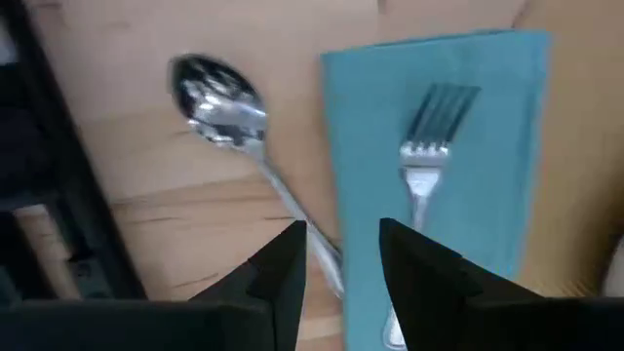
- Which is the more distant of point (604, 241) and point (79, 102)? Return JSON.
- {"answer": "point (604, 241)"}
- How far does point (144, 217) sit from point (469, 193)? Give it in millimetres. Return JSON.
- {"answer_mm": 198}
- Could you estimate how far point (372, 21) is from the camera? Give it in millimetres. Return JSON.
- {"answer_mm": 168}
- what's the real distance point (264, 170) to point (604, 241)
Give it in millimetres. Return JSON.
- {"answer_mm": 234}
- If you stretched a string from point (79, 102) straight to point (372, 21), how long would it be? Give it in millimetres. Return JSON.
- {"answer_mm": 167}
